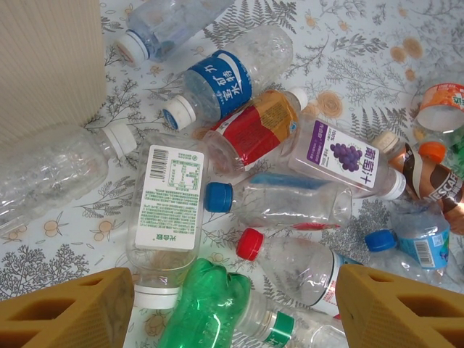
In the end effector's frame, what displacement reaches the green bottle at (206, 304), in meters? It needs 0.022m to the left, 0.135m down and 0.103m forward.
